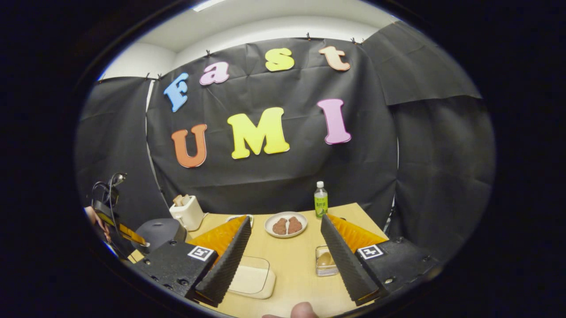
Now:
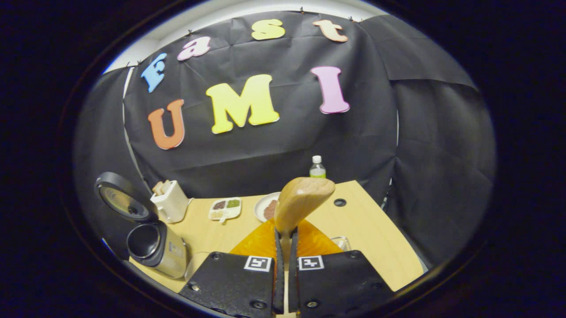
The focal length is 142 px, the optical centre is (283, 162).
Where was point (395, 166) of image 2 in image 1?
[396, 189]
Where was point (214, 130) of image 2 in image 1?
[233, 156]
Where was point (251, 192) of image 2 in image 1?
[263, 211]
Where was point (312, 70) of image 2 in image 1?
[318, 104]
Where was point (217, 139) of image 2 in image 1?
[236, 163]
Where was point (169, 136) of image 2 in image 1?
[191, 156]
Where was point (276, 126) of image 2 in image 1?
[287, 155]
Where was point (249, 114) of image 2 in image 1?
[264, 144]
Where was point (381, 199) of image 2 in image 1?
[384, 220]
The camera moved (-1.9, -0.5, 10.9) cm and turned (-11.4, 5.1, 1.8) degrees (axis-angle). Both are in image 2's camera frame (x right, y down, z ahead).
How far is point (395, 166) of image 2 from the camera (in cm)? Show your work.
Same point in image 1: (396, 189)
Lens distortion: too large to triangulate
Depth ~ 75.3 cm
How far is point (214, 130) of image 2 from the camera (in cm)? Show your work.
Same point in image 1: (233, 156)
Lens distortion: too large to triangulate
Depth ~ 68.1 cm
